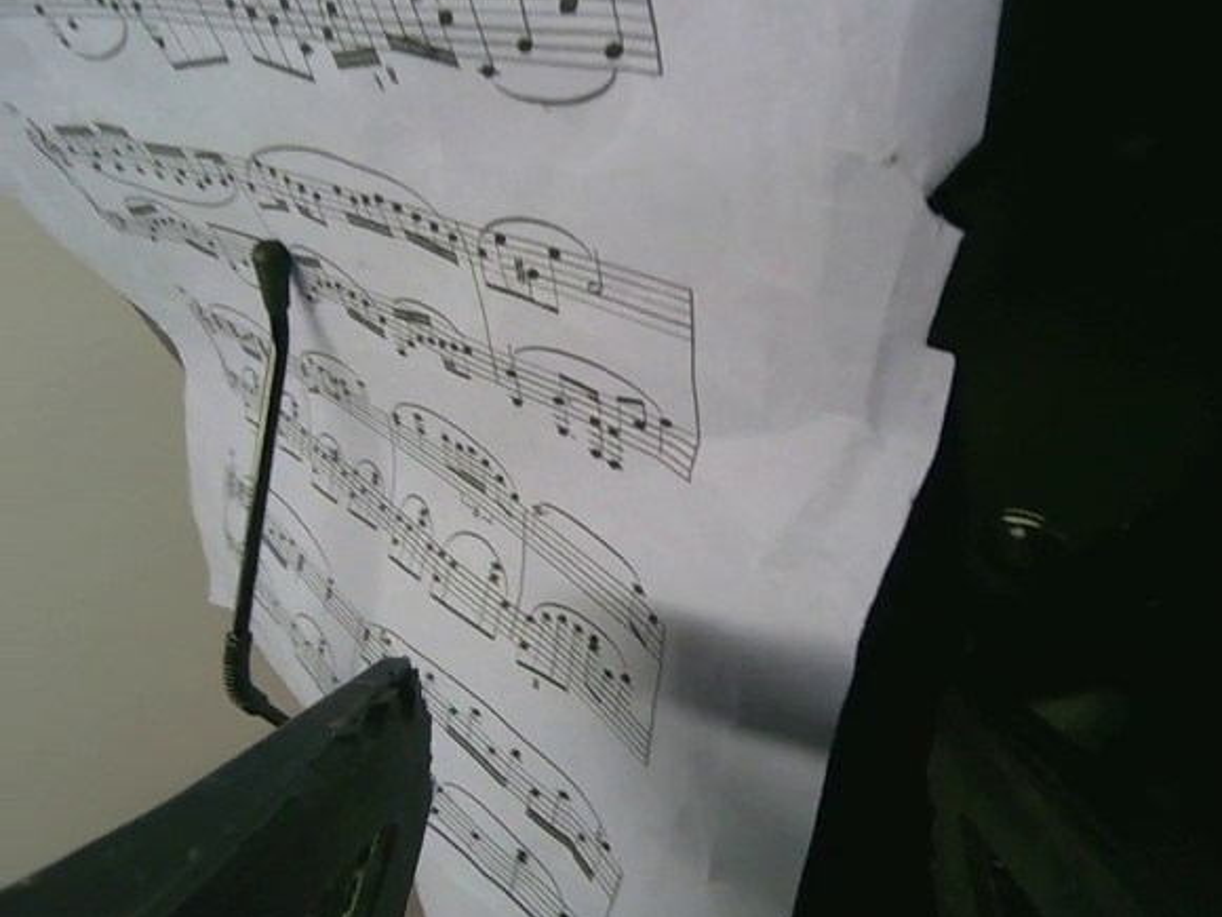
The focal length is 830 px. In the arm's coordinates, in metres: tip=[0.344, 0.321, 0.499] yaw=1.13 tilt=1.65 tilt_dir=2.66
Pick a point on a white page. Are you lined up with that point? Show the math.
White page: at (616, 388)
Spot straight below the gripper: (751, 794)
Offset right in the picture ≈ 0.008 m, ignoring height (the point only appears left of the landing spot because of the viewpoint)
Offset up in the picture ≈ 0.017 m
Picture right, in the arm's axes = (cos(yaw), sin(yaw)) = (cos(1.13), sin(1.13)) = (0.427, 0.904)
Picture up, in the arm's axes = (-sin(yaw), cos(yaw)) = (-0.904, 0.427)
Move = offset right × picture right + offset up × picture up = 0.008 × (0.427, 0.904) + 0.017 × (-0.904, 0.427) = (-0.012, 0.014) m
Goal = tip + move = (0.344, 0.321) + (-0.012, 0.014) = (0.332, 0.335) m
Length of the move = √((-0.012)² + 0.014²) = 0.018 m
Lined up (within 0.02 m)? 0.018 < 0.02, so yes
